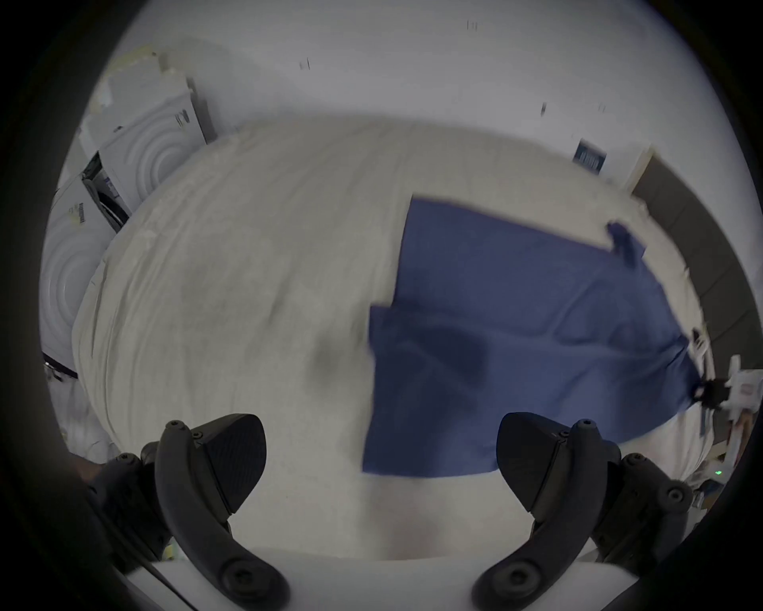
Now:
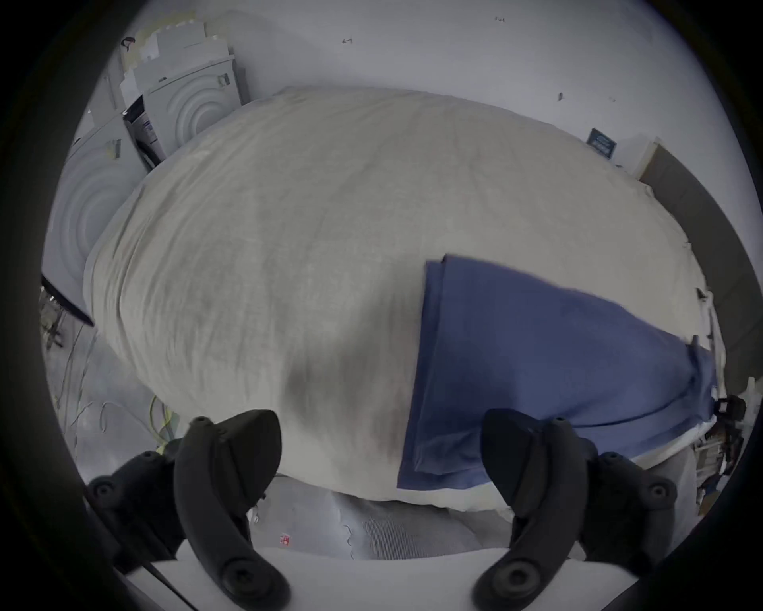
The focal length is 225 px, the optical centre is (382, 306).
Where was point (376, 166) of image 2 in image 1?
[292, 303]
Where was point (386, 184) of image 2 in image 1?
[299, 346]
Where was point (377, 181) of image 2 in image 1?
[289, 340]
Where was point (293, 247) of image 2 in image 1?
hidden
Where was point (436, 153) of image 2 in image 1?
[375, 258]
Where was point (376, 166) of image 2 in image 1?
[292, 305]
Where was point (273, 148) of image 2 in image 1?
[198, 249]
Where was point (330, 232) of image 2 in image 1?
hidden
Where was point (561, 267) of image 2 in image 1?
hidden
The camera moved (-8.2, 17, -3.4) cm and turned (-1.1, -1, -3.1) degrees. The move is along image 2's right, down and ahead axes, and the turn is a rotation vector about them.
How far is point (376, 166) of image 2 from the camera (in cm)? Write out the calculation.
In image 1: (292, 305)
Lens distortion: too large to triangulate
Depth by eye ≈ 25.8 cm
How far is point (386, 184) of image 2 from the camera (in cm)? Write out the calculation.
In image 1: (299, 346)
Lens distortion: too large to triangulate
Depth by eye ≈ 23.7 cm
